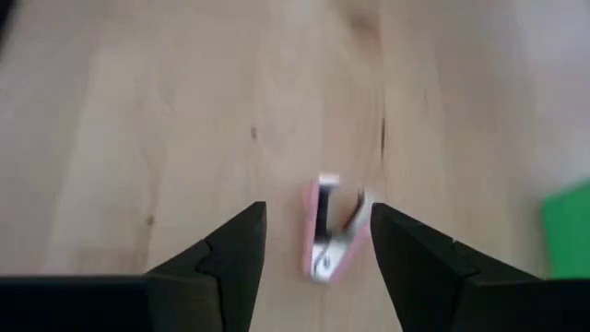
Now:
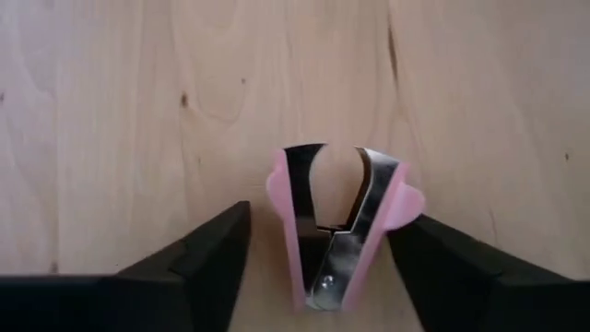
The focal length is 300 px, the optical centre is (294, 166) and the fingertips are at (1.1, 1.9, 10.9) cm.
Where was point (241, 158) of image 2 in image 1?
[283, 178]
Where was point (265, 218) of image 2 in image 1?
[295, 213]
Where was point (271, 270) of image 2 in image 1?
[291, 247]
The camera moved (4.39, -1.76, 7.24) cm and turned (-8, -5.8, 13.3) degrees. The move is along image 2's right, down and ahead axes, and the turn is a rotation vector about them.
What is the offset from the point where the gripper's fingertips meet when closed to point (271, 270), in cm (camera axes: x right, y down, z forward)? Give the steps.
In image 1: (291, 247)
Lens distortion: small
Without the rotation = (291, 247) rotated by (8, 5.8, -13.3) degrees = (334, 199)
Disparity in y = 199 - 270 = -71 px
Pixels from centre = 199 - 166 = 33 px
Depth = (focal length * move down - pixels from centre * move ahead) / disparity = (300 * (-1.76) - 33 * 7.24) / (-71) = (-528 - 238.92) / (-71) = -766.92 / (-71) = 10.8 cm
Right of the camera = (x - centre x) * depth / focal length = (271 - 294) * 10.8 / 300 = -0.8 cm
Down from the camera = (y - centre y) * depth / focal length = (270 - 166) * 10.8 / 300 = 3.7 cm
Offset = (right, down, depth) - fingertips = (-0.8, 3.7, 10.8) - (1.1, 1.9, 10.9) = (-1.9, 1.8, -0.1) cm
Between the fingers? maybe
